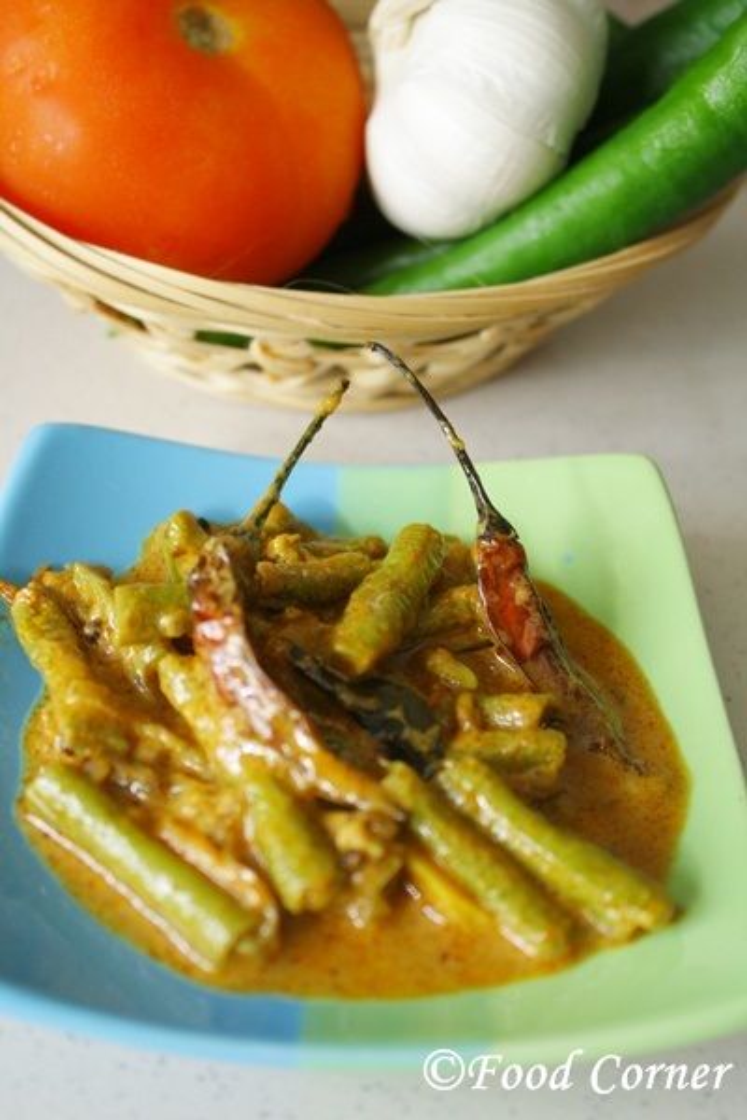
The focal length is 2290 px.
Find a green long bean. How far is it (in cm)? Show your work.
Location: (140, 867)
Opposite edges: (32, 779), (245, 951)
Apparent size = √((245 - 32)² + (951 - 779)²) = 274 px
Actual size ≈ 4.6 cm
Distance from the camera = focal length · actual size / apparent size = 2290 · 4.6 / 274 = 38.4 cm
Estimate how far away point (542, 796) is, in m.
0.406
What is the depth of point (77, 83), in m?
0.496
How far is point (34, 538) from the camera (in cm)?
46.7
